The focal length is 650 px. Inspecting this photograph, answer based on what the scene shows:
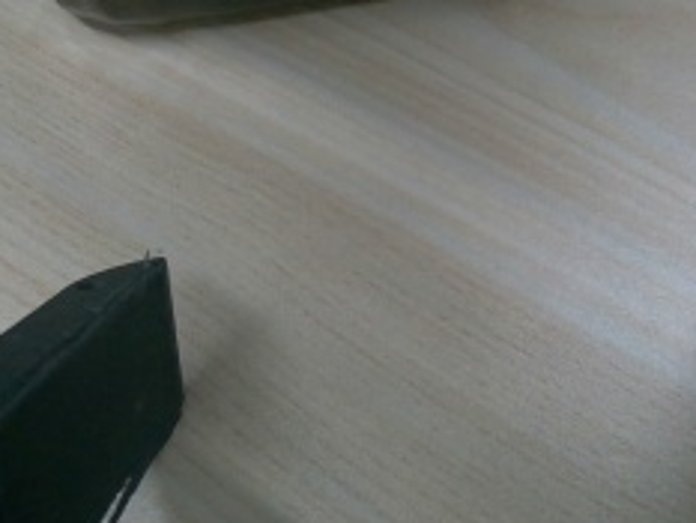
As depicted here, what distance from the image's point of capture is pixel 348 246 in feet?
0.36

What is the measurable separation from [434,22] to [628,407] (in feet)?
0.27

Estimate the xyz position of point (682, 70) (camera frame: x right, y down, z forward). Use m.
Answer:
(0.065, -0.037, 0.117)

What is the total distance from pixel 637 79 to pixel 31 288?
113 mm

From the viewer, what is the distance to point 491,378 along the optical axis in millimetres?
97

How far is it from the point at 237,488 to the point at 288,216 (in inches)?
1.72

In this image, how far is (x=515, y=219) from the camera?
0.353 ft

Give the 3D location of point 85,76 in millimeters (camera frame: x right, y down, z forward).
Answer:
(-50, -36, 131)

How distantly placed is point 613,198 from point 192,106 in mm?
79

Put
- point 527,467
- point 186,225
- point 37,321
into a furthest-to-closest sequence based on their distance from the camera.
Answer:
1. point 186,225
2. point 527,467
3. point 37,321

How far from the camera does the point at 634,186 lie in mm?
108

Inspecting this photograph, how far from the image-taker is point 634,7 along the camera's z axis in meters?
0.12

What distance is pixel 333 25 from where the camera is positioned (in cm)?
13.1

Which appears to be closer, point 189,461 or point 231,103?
point 189,461

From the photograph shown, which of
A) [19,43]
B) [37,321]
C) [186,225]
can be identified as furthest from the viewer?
[19,43]

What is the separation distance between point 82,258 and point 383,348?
5.3 cm

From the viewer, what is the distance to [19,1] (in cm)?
14.3

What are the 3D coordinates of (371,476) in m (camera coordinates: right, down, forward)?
(0.004, 0.030, 0.093)

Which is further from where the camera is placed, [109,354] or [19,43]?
[19,43]

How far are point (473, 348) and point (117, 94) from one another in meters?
0.08

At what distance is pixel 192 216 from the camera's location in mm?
115

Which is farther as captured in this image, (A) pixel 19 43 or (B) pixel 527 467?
(A) pixel 19 43

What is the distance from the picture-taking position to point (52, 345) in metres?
0.07
